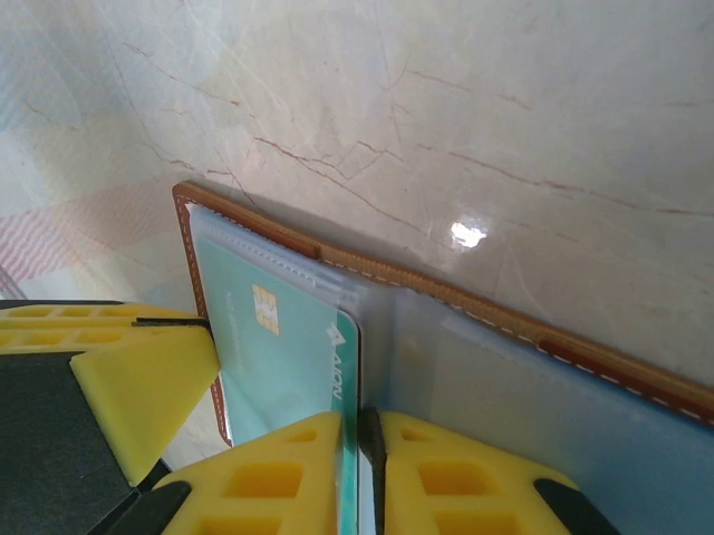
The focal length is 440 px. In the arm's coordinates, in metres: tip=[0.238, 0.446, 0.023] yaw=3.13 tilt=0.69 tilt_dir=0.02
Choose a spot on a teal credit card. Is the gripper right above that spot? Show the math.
Teal credit card: pixel (286, 344)
Where the gripper would land: (358, 434)
Gap right in the picture: about -0.020 m
Gap up in the picture: about 0.015 m
Picture right, in the arm's axes = (cos(yaw), sin(yaw)) = (cos(3.13), sin(3.13)) = (-1.000, 0.012)
Picture up, in the arm's axes = (-sin(yaw), cos(yaw)) = (-0.012, -1.000)
Move = gap right * picture right + gap up * picture up = -0.020 * (-1.000, 0.012) + 0.015 * (-0.012, -1.000) = (0.020, -0.015) m
Goal = tip + move = (0.238, 0.446) + (0.020, -0.015) = (0.258, 0.431) m
Distance to move = sqrt(0.020^2 + (-0.015)^2) = 0.025 m
Lined up (within 0.02 m)? 0.025 >= 0.02, so no
